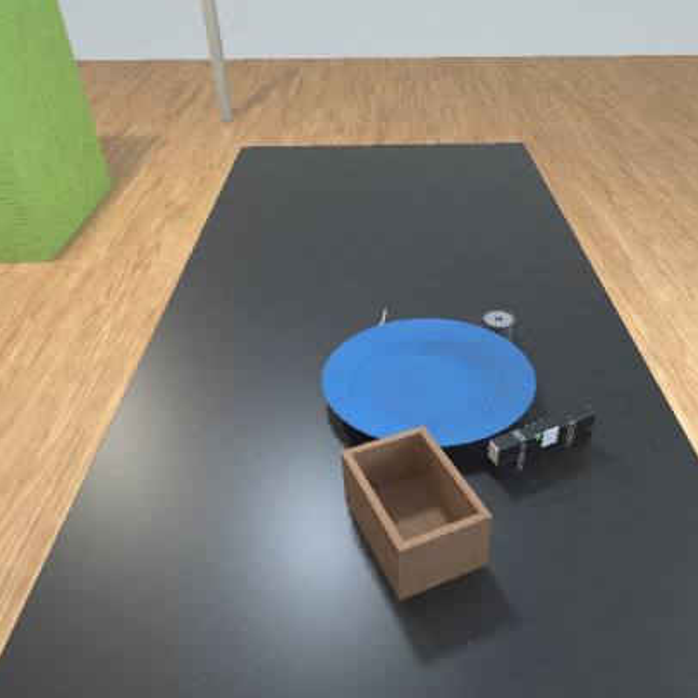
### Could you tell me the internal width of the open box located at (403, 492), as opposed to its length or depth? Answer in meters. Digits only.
0.058

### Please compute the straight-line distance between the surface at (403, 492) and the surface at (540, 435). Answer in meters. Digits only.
0.125

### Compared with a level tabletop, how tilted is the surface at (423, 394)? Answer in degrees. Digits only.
0

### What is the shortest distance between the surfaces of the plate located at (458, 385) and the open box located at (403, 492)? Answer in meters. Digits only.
0.010

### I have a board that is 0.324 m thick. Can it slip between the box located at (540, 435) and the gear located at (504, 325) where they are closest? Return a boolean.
false

